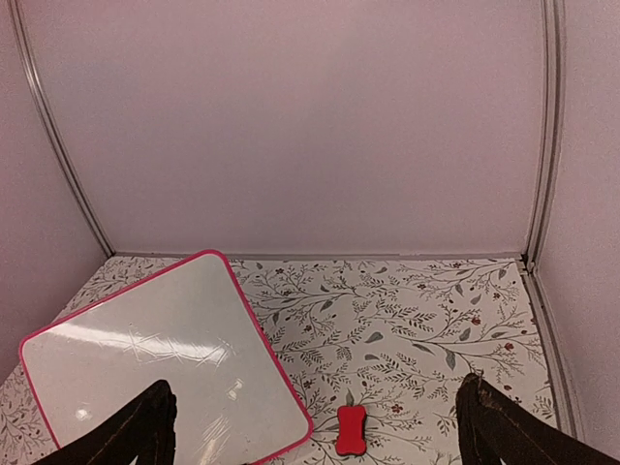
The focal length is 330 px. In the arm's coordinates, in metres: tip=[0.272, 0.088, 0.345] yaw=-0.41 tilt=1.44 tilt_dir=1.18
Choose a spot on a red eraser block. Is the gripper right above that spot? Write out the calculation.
Red eraser block: at (352, 416)
Going straight down, the gripper lands: below the picture
Error right in the picture ≈ -0.013 m
Error up in the picture ≈ 0.143 m
Picture right, in the arm's axes = (cos(yaw), sin(yaw)) = (cos(-0.41), sin(-0.41)) = (0.917, -0.399)
Picture up, in the arm's axes = (-sin(yaw), cos(yaw)) = (0.399, 0.917)
Move = error right · picture right + error up · picture up = -0.013 · (0.917, -0.399) + 0.143 · (0.399, 0.917) = (0.045, 0.136) m
Target = tip + move = (0.272, 0.088) + (0.045, 0.136) = (0.317, 0.224) m
Length of the move = √(0.045² + 0.136²) = 0.143 m
Lined up (within 0.02 m)? 0.143 ≥ 0.02, so no
